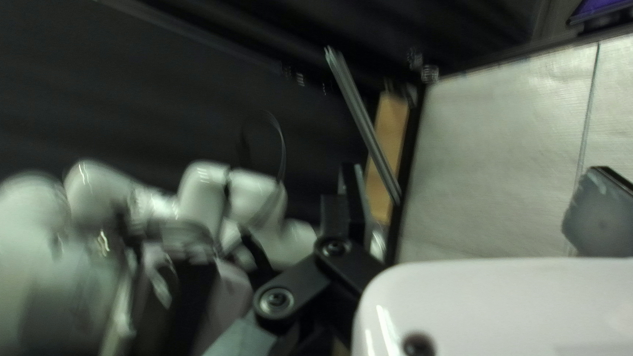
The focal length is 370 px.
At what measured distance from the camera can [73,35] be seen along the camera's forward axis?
2.707 feet

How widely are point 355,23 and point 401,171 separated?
0.596 metres

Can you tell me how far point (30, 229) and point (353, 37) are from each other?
0.579 metres

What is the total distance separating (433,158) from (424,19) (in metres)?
0.744

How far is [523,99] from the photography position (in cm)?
57.0

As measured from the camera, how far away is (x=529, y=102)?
0.559m

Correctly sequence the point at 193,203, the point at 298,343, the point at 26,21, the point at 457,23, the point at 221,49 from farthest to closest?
1. the point at 457,23
2. the point at 221,49
3. the point at 26,21
4. the point at 193,203
5. the point at 298,343

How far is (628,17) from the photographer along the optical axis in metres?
0.462

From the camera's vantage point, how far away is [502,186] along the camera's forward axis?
1.868ft

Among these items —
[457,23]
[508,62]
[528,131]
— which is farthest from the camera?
[457,23]

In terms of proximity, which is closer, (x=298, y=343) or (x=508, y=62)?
(x=298, y=343)

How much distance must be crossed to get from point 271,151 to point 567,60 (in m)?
0.727

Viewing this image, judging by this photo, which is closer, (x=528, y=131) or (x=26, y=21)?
(x=528, y=131)

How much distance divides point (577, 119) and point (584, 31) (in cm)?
12.3

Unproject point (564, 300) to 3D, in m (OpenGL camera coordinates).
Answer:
(0.048, -0.024, -0.072)

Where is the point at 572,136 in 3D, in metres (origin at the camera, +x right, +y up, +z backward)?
(0.341, 0.055, -0.497)

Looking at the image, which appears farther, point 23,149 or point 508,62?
point 23,149

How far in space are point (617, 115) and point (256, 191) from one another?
534 millimetres

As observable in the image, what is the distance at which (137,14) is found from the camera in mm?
894

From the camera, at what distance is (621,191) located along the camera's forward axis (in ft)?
0.414

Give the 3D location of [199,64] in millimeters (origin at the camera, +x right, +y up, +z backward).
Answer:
(-297, 289, -948)

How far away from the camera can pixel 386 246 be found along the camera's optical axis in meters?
0.758

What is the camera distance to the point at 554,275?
78mm
